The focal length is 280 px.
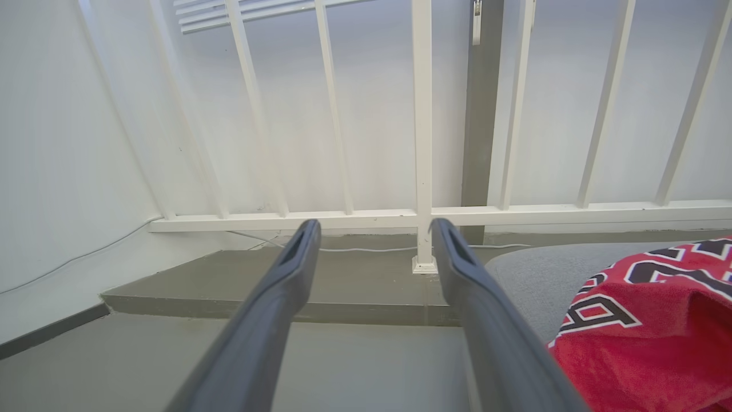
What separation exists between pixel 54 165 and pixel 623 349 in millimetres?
1193

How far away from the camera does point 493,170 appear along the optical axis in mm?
902

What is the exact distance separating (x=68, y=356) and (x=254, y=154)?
2.694 ft

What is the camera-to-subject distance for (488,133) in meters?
0.846

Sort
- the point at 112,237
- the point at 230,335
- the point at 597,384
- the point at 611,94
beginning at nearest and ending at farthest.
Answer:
the point at 230,335 → the point at 597,384 → the point at 611,94 → the point at 112,237

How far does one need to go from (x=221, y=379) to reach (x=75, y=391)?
103.0cm

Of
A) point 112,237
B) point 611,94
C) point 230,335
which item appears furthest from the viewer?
point 112,237

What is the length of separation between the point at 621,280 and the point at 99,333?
4.117 ft

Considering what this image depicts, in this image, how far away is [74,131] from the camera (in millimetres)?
740

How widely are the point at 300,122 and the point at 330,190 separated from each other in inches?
10.51

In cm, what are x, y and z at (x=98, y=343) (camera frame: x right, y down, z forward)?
(-79.8, 41.5, 80.8)

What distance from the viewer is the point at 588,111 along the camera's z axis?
754 mm

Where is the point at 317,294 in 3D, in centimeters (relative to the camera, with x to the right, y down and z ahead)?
(-12.8, 25.2, 78.6)

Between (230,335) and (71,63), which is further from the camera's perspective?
(71,63)

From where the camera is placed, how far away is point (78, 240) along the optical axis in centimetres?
81.9

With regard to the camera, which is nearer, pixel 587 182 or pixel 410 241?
pixel 587 182

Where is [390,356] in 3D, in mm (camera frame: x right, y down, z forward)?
(65, 364, 672)

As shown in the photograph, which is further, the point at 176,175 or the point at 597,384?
the point at 176,175

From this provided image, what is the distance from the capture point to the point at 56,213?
77.1cm

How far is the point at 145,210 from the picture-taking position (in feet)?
2.943

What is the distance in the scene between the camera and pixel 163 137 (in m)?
0.868

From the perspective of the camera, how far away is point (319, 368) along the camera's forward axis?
66.6 centimetres

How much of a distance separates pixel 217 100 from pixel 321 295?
0.735 metres
